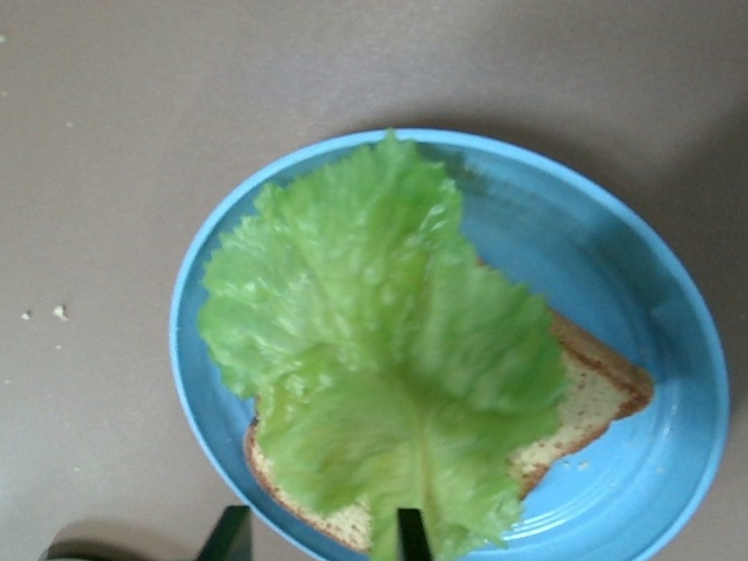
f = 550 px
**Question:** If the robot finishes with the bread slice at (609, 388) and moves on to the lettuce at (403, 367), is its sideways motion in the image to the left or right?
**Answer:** left

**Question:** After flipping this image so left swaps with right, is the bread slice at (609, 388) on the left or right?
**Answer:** left

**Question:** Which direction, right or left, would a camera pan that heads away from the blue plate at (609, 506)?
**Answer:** left

